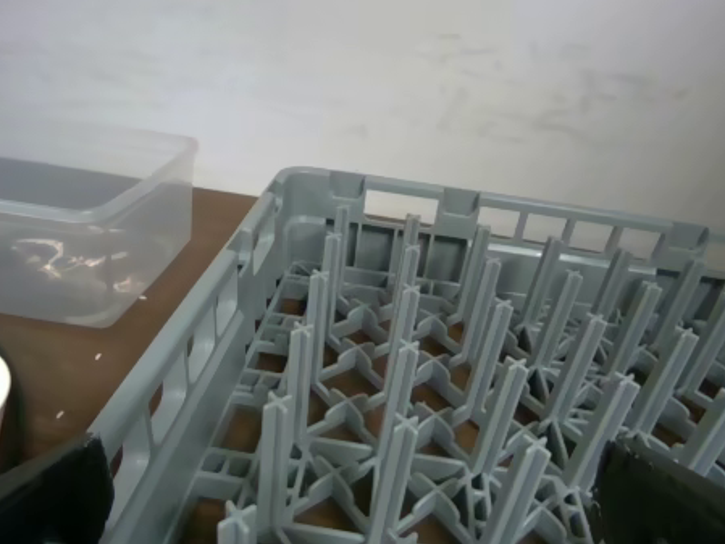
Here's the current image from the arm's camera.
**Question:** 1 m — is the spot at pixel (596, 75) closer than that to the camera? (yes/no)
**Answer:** yes

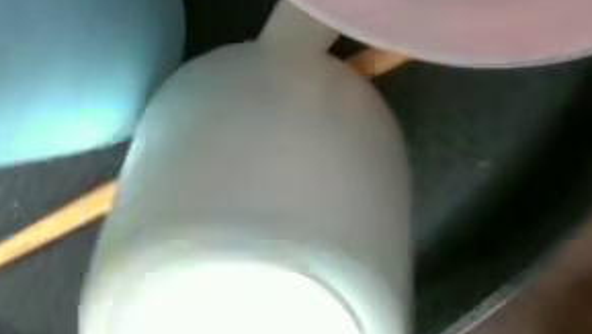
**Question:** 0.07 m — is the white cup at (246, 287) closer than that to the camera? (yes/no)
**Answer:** no

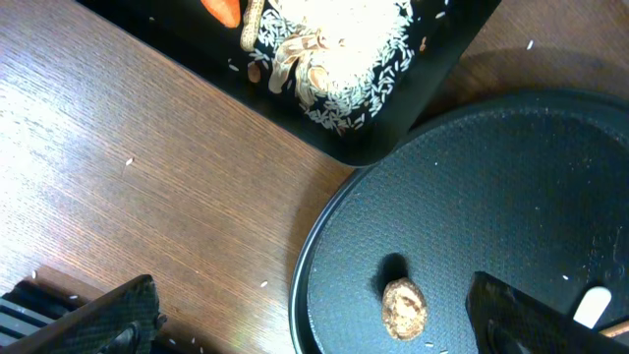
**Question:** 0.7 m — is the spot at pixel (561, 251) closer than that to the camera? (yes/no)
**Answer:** yes

